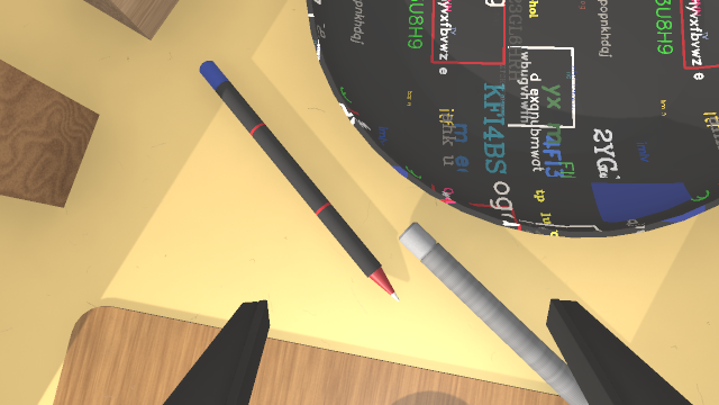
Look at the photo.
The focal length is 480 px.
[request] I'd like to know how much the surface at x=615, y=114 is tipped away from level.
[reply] 0 degrees.
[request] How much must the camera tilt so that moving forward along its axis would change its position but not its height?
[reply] 81 degrees.
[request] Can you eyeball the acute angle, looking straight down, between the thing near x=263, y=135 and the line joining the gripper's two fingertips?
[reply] 51 degrees.
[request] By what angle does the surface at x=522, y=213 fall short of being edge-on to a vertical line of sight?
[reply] 50 degrees.
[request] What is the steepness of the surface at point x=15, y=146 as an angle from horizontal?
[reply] 90 degrees.
